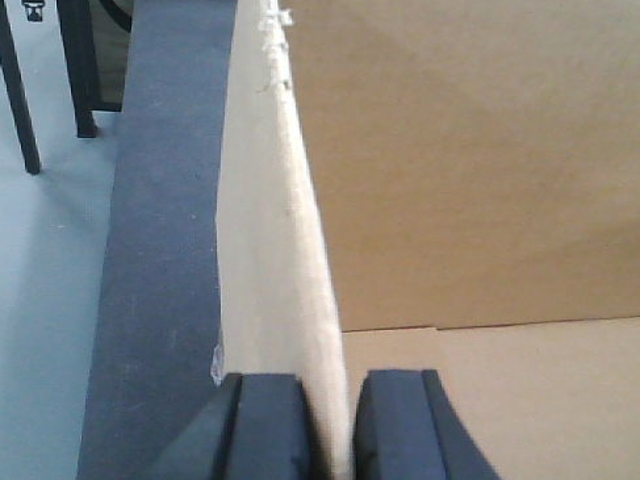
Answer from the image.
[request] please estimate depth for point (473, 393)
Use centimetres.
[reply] The depth is 38.1 centimetres.
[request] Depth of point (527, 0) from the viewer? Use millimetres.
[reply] It's about 220 millimetres away.
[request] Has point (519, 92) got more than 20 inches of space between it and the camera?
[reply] no
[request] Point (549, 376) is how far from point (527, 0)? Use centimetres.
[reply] They're about 24.9 centimetres apart.
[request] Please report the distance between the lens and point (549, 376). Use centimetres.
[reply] Somewhere near 39.5 centimetres.
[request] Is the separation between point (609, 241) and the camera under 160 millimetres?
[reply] no
